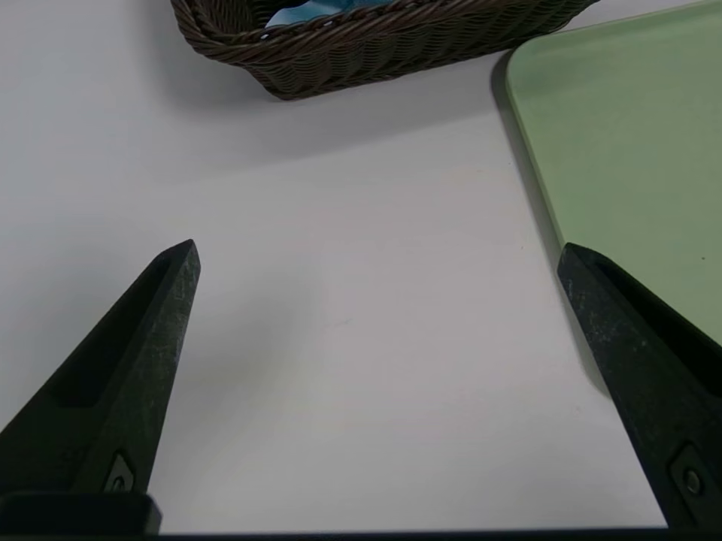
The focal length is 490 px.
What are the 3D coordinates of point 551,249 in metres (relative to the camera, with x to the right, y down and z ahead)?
(0.126, -0.014, 0.325)

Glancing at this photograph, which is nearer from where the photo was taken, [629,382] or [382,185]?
[629,382]

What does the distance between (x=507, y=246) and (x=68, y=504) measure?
0.997 ft

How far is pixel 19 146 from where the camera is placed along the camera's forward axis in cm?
36.6

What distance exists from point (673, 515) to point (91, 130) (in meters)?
0.415

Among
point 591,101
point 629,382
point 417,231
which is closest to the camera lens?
point 629,382

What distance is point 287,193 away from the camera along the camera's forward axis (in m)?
0.345

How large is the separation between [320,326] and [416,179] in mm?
123

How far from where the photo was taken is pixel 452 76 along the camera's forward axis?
1.205ft

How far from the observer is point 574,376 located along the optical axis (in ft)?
0.985

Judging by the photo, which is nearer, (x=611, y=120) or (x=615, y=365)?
(x=615, y=365)

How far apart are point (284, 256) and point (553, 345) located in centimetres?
18.3

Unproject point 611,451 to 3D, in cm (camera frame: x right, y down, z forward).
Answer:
(14.7, 10.6, 28.7)

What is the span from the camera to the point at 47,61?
0.388 metres

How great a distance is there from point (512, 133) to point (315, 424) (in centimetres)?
24.3

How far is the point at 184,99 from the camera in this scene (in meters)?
0.371

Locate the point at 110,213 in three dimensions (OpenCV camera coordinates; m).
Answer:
(-0.183, -0.042, 0.346)

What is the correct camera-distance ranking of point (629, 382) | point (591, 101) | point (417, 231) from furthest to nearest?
1. point (591, 101)
2. point (417, 231)
3. point (629, 382)

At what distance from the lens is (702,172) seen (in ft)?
1.101

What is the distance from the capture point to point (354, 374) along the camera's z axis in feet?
1.005

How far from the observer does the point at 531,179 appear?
340 millimetres

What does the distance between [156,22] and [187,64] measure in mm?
53

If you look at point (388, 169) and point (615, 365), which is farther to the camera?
point (388, 169)
